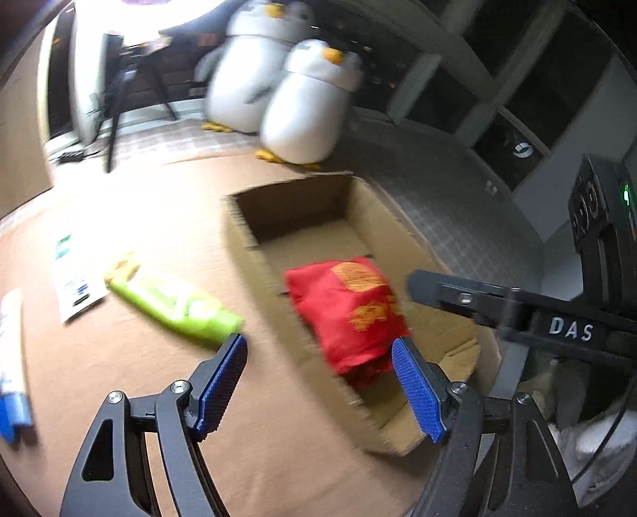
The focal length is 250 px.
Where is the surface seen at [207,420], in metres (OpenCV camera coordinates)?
(-0.037, 0.049, 0.063)

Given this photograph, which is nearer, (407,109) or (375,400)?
(375,400)

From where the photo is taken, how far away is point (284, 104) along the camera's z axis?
27.7 cm

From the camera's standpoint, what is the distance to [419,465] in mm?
181

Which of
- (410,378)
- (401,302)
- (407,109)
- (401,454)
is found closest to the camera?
(410,378)

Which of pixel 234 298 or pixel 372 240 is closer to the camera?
pixel 234 298

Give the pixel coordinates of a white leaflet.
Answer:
[73,278]

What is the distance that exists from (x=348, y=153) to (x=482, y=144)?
1199mm

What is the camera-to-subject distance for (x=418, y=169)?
564 millimetres

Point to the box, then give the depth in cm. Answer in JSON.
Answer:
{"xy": [254, 259], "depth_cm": 17.6}

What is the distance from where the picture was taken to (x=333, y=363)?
0.588 feet

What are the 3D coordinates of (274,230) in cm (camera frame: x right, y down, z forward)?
(-5.2, -4.5, 27.2)

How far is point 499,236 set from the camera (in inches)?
22.67

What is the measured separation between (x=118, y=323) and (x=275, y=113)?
12.58 inches

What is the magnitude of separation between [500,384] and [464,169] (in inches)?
33.51

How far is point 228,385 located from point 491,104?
5.208 feet

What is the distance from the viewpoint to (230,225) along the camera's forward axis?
20.2 centimetres

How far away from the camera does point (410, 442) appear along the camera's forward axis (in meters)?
0.14

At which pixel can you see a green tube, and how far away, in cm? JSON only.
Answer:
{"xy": [174, 306], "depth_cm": 18.0}

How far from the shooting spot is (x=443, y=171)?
65.0 cm
